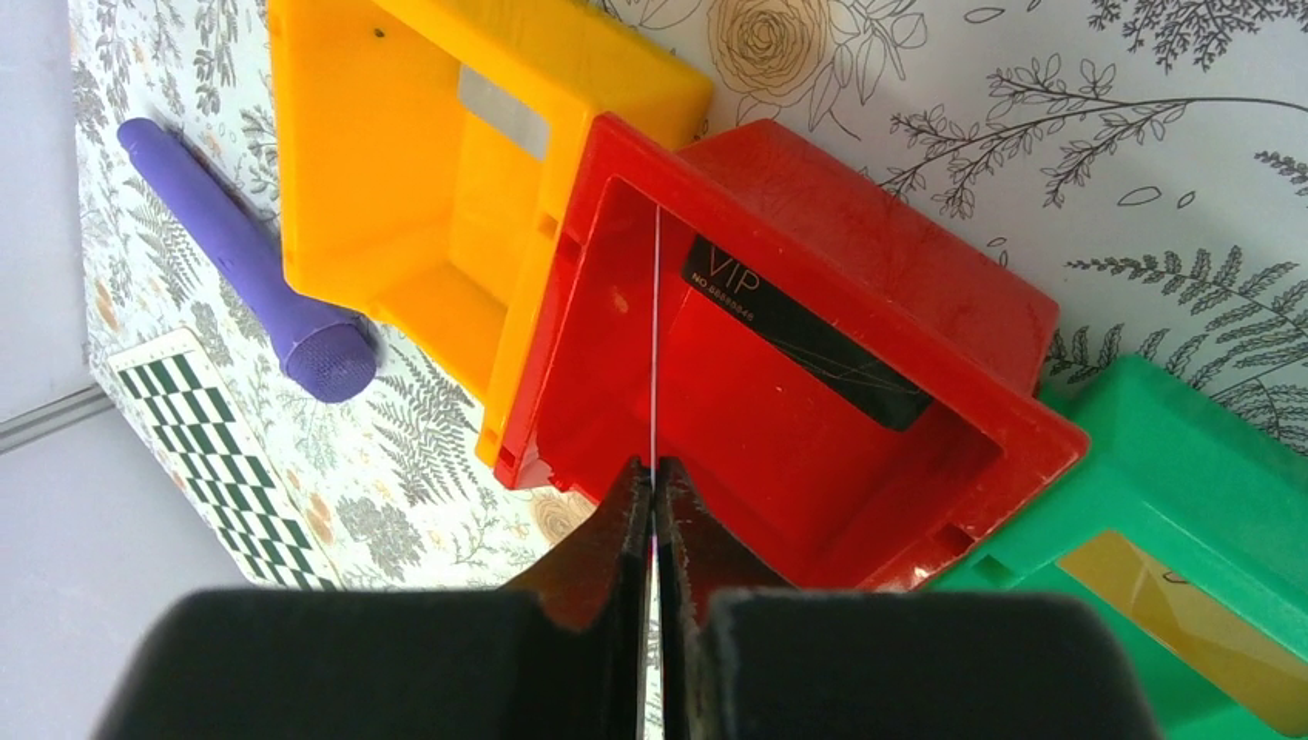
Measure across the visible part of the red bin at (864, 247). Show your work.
Actual size ≈ 12.5 cm
Opposite edges: (551, 273), (1081, 454)
Apparent size = sqrt((1081 - 551)^2 + (454 - 273)^2) = 560 px
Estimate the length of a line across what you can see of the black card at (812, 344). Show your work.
Actual size ≈ 8.8 cm
Opposite edges: (688, 255), (917, 419)
Apparent size = sqrt((917 - 688)^2 + (419 - 255)^2) = 282 px
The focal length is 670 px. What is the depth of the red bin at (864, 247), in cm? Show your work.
Depth = focal length * actual size / apparent size = 670 * 12.5 / 560 = 15.0 cm
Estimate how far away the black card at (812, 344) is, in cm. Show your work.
Depth = focal length * actual size / apparent size = 670 * 8.8 / 282 = 20.9 cm
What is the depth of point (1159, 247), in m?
0.17
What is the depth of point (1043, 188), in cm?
17.3
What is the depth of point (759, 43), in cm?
19.7
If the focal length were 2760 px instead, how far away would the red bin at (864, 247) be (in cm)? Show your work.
Depth = focal length * actual size / apparent size = 2760 * 12.5 / 560 = 61.6 cm
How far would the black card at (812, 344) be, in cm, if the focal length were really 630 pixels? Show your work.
Depth = focal length * actual size / apparent size = 630 * 8.8 / 282 = 19.7 cm
